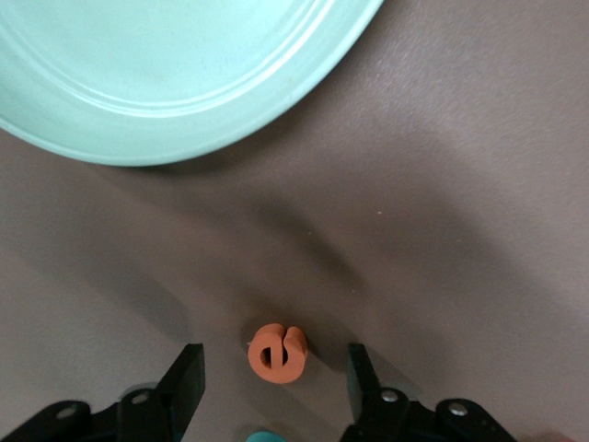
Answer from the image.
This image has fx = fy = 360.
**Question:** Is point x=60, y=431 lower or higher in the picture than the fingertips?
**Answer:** lower

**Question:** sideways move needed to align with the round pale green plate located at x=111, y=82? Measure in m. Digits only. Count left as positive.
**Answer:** +0.061

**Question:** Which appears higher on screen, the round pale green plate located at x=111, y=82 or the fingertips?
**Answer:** the round pale green plate located at x=111, y=82

